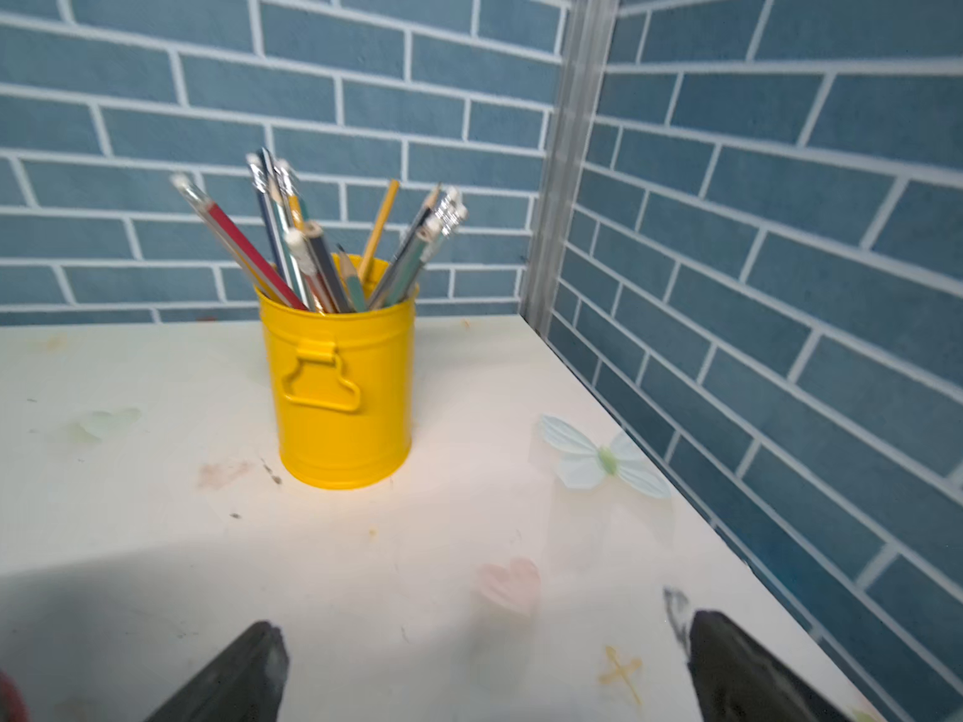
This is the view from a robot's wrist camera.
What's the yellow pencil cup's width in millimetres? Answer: 83
